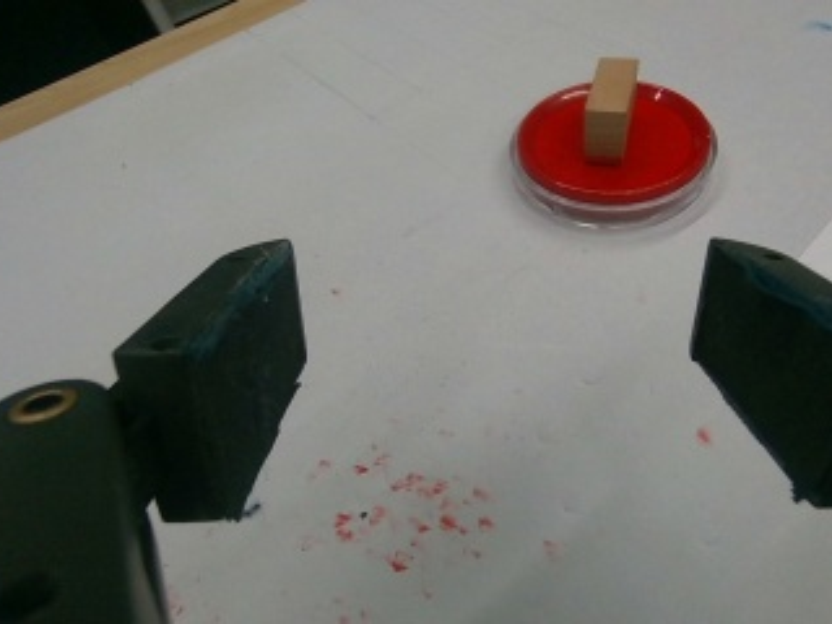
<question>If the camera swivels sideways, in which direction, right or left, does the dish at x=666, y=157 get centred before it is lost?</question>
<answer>right</answer>
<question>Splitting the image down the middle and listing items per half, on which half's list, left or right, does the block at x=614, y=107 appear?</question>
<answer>right</answer>
